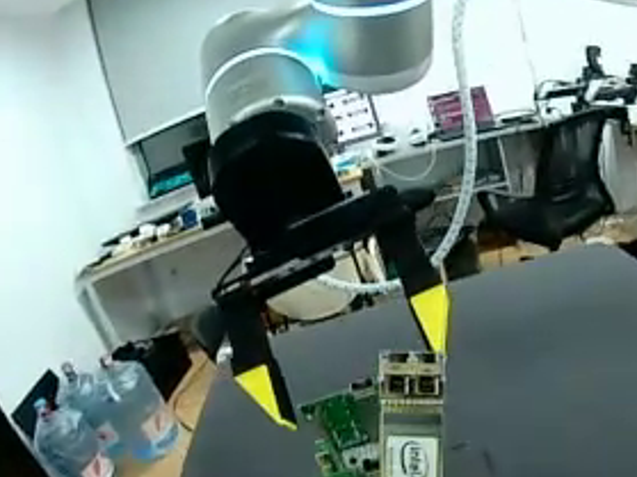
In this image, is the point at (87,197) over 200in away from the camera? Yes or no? No
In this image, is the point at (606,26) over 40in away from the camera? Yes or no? Yes
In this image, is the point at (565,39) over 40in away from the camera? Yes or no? Yes
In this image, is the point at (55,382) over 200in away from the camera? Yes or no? No
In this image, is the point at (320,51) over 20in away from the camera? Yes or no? No
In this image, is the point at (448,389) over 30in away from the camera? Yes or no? No
